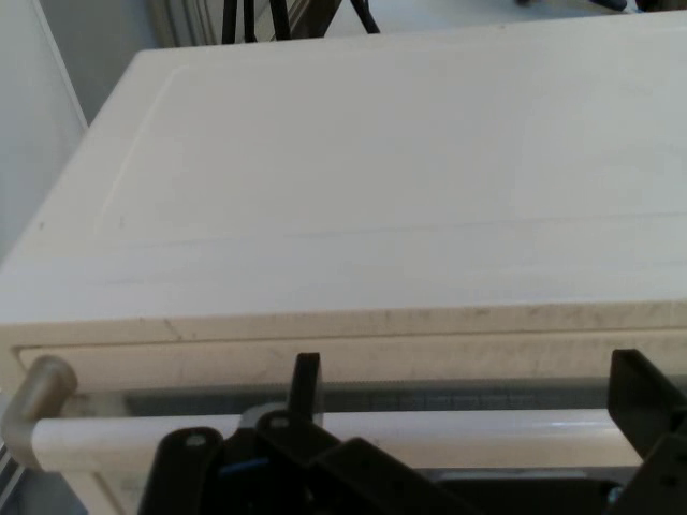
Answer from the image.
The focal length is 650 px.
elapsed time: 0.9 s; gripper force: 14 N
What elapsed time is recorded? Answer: 0.9 s
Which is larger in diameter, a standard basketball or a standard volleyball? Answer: A standard basketball
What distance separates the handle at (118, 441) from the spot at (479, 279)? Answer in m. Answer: 0.163
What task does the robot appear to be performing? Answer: Possibly reaching for an appliance handle
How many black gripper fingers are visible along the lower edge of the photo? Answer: Two black gripper fingers are visible.
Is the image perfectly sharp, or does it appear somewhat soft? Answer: The image appears somewhat soft and slightly blurred.
